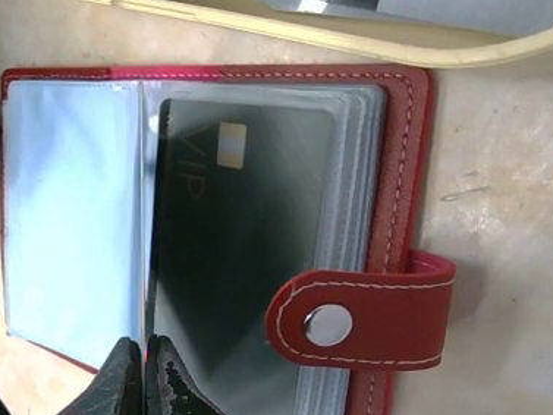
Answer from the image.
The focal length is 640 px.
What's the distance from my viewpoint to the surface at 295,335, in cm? ~13.5 centimeters
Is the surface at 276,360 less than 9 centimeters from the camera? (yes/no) No
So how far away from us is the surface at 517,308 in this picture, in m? ~0.143 meters
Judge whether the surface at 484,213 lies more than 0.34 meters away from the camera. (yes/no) No
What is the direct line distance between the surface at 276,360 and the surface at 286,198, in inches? ~1.6 inches
